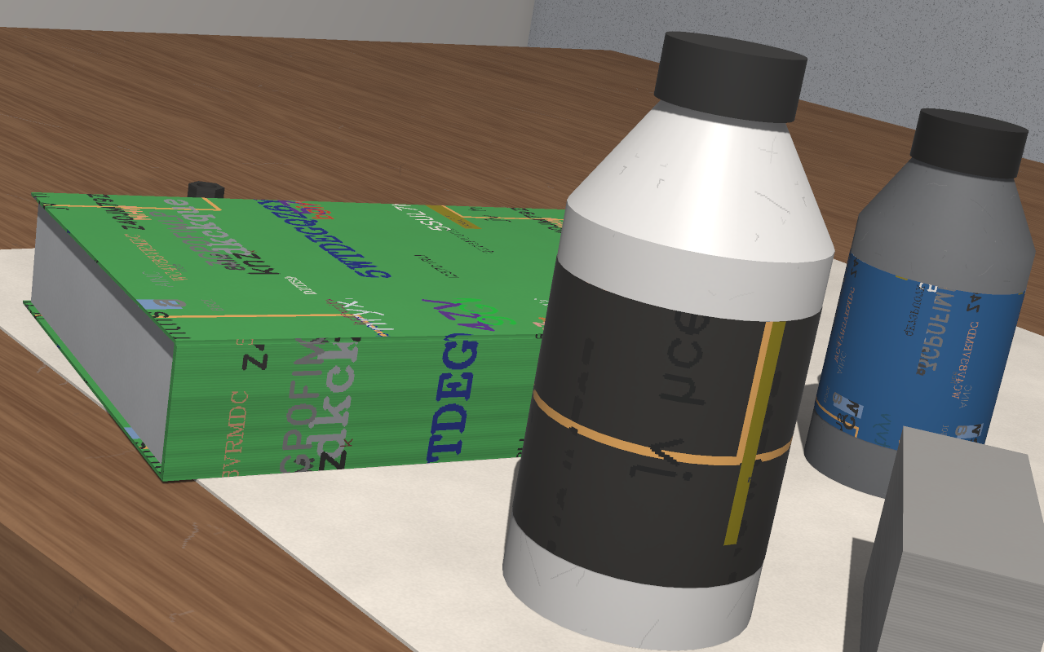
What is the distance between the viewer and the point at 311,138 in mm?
815

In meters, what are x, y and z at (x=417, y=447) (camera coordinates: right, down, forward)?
(-0.027, 0.032, 0.407)

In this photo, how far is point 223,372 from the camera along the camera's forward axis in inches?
14.60

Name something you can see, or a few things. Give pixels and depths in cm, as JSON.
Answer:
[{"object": "bottle", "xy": [926, 301], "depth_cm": 42.5}, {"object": "book", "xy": [298, 327], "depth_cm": 38.8}]

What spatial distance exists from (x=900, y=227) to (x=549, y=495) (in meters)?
0.150

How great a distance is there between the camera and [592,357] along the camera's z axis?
12.61 inches

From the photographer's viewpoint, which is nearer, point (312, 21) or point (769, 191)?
point (769, 191)

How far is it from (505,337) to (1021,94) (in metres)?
3.147

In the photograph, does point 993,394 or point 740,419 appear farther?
point 993,394

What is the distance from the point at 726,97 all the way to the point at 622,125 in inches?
28.55

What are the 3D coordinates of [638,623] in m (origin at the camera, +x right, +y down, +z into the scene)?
(0.025, 0.063, 0.329)

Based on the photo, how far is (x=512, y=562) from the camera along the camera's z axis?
1.139 ft

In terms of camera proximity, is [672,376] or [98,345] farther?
[98,345]

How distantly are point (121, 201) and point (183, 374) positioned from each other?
0.426ft

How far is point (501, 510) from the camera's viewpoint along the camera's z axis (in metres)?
0.389

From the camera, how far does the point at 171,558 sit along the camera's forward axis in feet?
1.106

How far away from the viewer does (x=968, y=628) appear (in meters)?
0.297

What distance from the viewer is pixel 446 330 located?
406 mm
